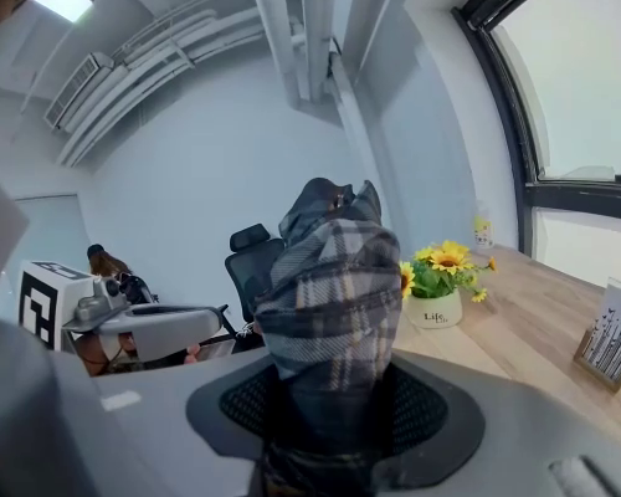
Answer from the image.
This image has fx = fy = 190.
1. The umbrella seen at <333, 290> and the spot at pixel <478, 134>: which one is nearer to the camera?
the umbrella seen at <333, 290>
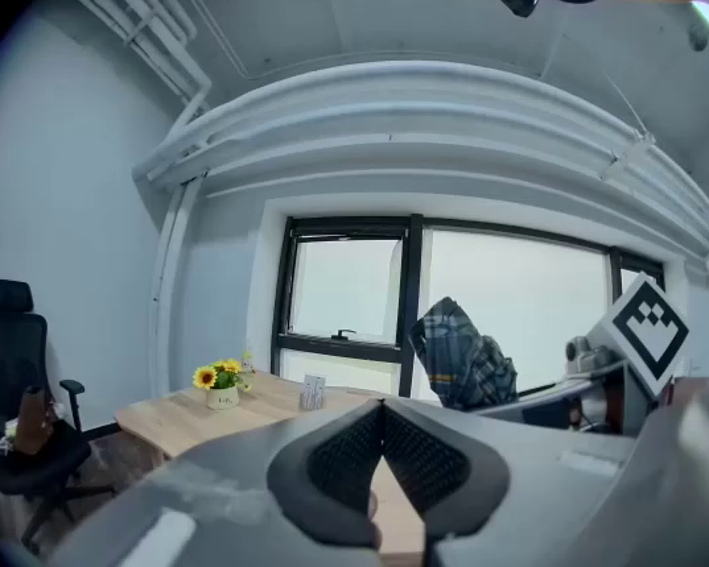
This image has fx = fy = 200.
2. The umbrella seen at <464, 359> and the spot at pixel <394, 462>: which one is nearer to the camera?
the spot at pixel <394, 462>
